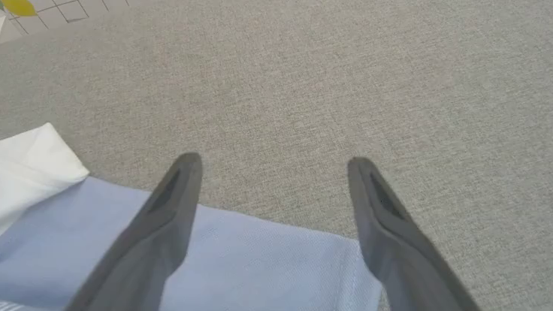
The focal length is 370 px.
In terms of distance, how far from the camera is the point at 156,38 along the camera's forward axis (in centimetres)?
29.7

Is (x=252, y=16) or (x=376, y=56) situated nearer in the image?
(x=376, y=56)

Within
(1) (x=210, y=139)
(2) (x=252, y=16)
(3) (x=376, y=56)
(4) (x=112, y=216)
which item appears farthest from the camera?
(2) (x=252, y=16)

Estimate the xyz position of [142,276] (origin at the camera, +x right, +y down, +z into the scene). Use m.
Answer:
(-0.026, 0.024, 0.073)

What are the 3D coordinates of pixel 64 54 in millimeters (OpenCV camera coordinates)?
(-181, -86, 302)

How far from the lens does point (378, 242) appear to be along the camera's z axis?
0.283 feet

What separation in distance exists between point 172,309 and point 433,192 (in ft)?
0.471

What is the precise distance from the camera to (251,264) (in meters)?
0.186

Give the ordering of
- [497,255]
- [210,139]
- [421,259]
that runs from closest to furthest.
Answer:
[421,259] < [497,255] < [210,139]

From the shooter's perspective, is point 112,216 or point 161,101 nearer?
point 112,216

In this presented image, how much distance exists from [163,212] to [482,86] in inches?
8.80

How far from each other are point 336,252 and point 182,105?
138 mm

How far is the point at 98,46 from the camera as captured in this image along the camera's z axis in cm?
30.2

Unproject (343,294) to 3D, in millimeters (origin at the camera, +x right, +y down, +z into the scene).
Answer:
(31, 65, 176)

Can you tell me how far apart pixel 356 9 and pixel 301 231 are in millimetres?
188

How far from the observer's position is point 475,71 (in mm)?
242

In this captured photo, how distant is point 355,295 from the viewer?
6.94 inches

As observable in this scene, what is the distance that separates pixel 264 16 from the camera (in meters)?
0.295

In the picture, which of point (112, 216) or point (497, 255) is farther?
point (112, 216)

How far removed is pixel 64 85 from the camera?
0.903 ft

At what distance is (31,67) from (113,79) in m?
0.087

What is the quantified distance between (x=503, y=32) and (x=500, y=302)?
18.7 cm

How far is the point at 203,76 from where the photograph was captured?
0.261 metres
